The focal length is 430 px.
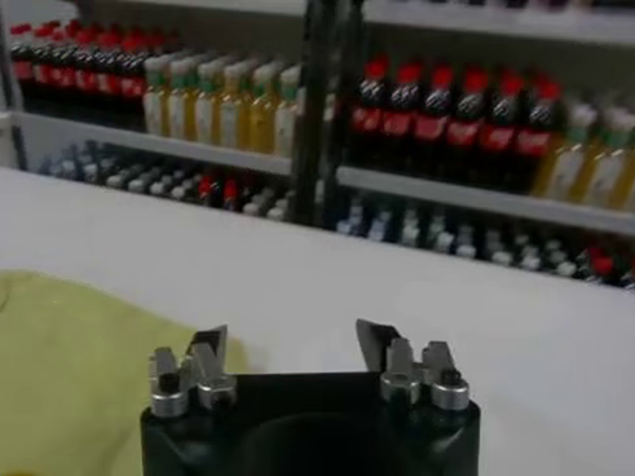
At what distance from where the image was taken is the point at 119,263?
0.41 meters

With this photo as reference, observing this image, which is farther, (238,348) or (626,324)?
(626,324)

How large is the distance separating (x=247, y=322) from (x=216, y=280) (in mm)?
66

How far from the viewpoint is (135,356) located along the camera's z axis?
31.0cm

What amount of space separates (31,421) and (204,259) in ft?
0.67

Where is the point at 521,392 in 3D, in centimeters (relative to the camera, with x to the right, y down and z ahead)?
(14.5, 11.0, 31.4)

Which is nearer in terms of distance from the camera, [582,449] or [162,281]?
[582,449]

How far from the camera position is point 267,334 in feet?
1.13

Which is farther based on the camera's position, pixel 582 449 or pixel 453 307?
pixel 453 307

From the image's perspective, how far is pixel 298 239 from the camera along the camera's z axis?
0.46 metres

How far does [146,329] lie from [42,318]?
0.09 metres

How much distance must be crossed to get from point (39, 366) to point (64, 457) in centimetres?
8.4

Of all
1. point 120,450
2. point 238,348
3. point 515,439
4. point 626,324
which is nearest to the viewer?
point 120,450

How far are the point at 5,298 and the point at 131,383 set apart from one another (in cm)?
16.1

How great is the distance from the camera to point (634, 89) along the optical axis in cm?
85.6

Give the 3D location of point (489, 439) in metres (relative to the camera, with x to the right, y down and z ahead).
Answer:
(0.110, 0.130, 0.281)

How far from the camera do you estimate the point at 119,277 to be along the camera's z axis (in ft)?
1.28

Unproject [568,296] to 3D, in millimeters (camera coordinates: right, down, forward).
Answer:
(230, 54, 410)

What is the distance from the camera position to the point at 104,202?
50.7 centimetres

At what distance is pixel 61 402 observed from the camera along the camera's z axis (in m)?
0.27

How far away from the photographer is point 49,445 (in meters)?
0.24

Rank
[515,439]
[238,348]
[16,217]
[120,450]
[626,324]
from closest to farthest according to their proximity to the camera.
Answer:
1. [120,450]
2. [515,439]
3. [238,348]
4. [626,324]
5. [16,217]

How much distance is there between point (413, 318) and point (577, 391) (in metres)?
0.12
